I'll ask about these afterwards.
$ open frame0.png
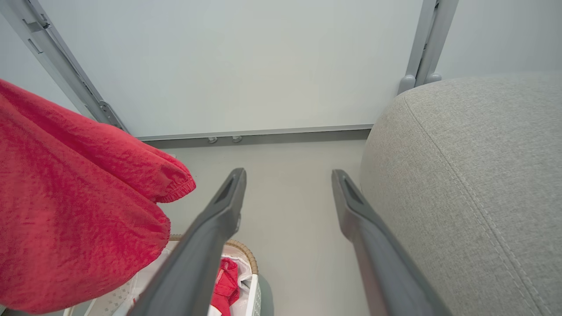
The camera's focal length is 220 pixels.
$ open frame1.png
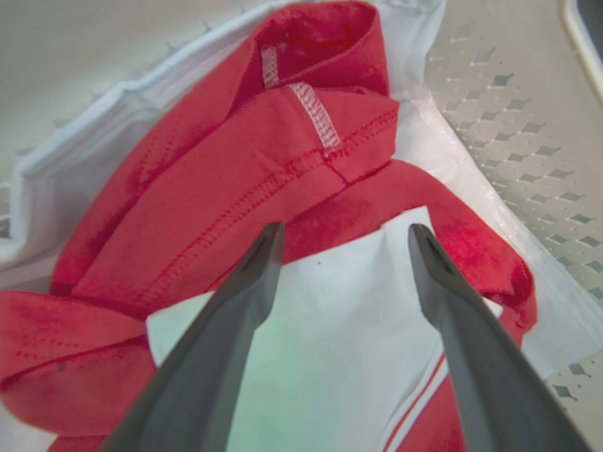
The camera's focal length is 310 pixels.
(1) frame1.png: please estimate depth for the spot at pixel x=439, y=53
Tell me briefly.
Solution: Looks like 12.4 centimetres.
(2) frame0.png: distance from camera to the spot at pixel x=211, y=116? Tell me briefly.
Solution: Roughly 72.0 centimetres.
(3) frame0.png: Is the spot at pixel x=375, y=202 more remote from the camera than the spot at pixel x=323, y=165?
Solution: No.
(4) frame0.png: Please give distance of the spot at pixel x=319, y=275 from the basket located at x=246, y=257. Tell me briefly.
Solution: Looks like 18.1 centimetres.
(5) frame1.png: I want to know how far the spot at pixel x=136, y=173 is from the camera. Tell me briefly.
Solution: The camera is 10.6 centimetres from the spot at pixel x=136, y=173.
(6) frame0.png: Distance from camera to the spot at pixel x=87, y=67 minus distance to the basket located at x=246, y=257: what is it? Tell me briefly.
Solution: Close to 24.4 centimetres.
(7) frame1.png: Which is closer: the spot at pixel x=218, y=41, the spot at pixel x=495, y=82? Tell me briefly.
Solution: The spot at pixel x=218, y=41 is closer to the camera.
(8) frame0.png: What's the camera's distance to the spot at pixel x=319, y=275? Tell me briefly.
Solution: About 46.2 centimetres.
